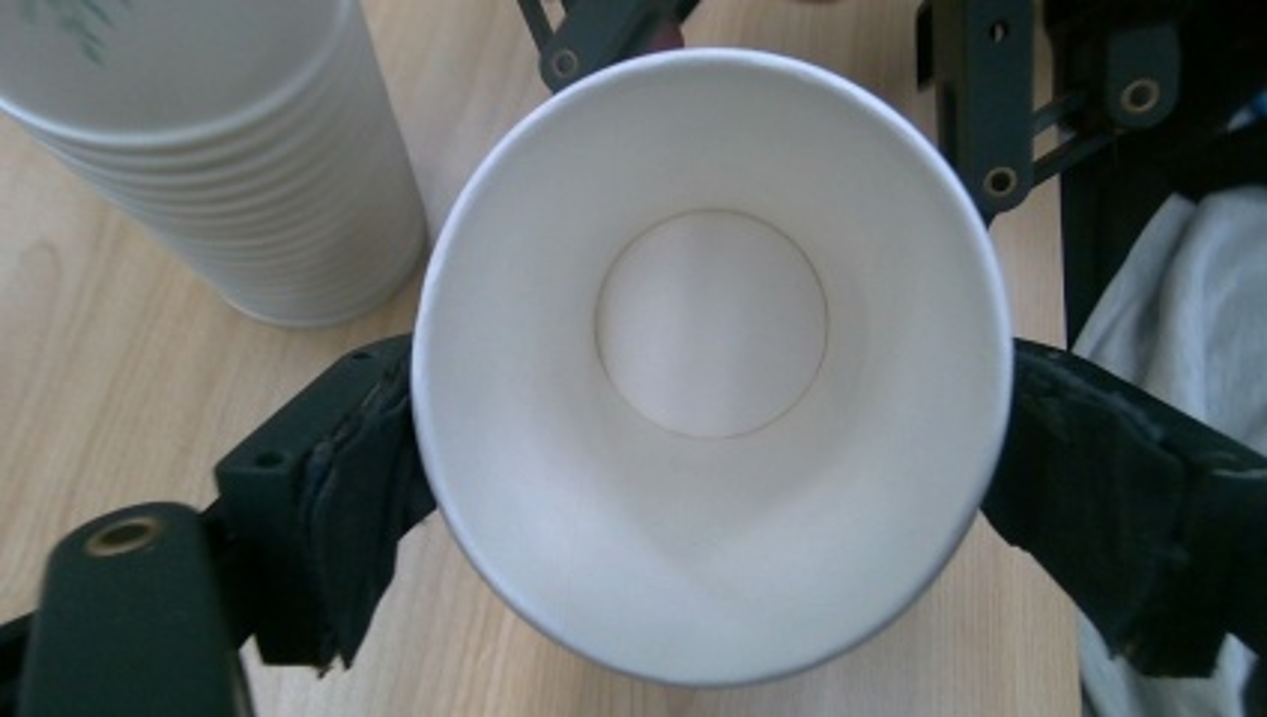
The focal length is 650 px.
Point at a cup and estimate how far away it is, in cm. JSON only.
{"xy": [715, 336], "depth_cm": 12.7}
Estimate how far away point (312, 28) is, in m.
0.125
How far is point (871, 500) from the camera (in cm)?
9.1
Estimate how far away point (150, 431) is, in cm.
19.1
